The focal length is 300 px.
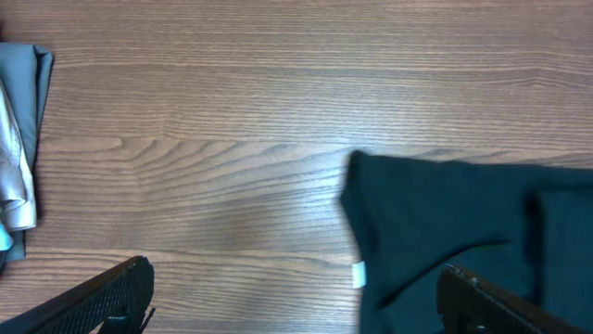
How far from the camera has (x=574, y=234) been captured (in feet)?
1.054

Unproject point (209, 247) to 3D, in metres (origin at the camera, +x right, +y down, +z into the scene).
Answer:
(-0.096, 0.086, 0.326)

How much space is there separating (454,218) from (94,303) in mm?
342

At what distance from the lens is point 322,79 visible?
0.354m

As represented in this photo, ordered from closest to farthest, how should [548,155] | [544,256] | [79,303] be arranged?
[79,303] → [544,256] → [548,155]

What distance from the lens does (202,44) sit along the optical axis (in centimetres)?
35.6

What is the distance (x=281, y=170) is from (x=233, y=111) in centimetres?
8.7

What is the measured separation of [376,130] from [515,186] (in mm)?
166

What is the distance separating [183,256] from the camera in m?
0.324

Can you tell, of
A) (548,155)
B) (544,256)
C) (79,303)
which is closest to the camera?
(79,303)

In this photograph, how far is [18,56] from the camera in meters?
0.317

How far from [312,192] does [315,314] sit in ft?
0.427

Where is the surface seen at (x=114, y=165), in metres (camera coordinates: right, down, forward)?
(-0.206, -0.003, 0.335)

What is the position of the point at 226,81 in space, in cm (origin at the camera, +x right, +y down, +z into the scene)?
(-8.3, -10.1, 35.1)

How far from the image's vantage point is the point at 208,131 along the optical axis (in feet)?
1.124

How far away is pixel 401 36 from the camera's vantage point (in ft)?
1.193

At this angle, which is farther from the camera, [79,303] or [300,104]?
[300,104]

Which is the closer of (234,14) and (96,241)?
(96,241)

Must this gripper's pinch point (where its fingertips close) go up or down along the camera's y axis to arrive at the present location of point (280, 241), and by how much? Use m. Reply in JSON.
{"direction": "down", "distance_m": 0.047}

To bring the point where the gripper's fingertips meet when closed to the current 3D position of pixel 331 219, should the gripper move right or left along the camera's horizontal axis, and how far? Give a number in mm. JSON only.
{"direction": "right", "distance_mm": 38}

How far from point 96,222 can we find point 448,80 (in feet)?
1.424

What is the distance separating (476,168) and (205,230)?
0.312m

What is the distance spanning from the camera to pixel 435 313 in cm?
31.5

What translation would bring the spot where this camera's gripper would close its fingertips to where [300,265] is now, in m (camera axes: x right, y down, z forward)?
(0.004, 0.072, 0.230)

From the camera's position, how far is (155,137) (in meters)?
0.340

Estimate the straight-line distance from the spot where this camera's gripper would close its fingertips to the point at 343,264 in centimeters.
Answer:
24.7

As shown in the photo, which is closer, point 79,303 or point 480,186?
point 79,303
